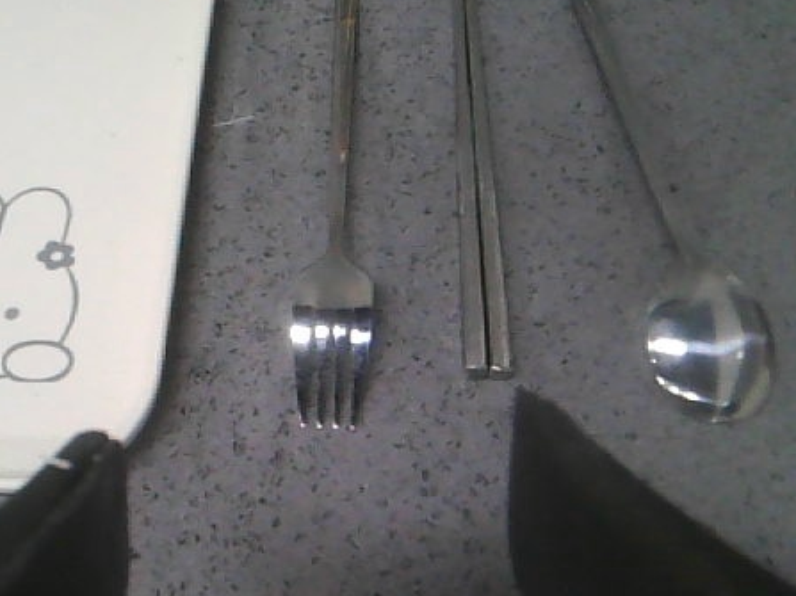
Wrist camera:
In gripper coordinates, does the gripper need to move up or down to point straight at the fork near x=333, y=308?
down
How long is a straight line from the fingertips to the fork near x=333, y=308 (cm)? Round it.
15
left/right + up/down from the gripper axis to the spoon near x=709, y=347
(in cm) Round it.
right 12 / down 5
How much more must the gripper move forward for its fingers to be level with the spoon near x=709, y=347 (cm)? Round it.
14
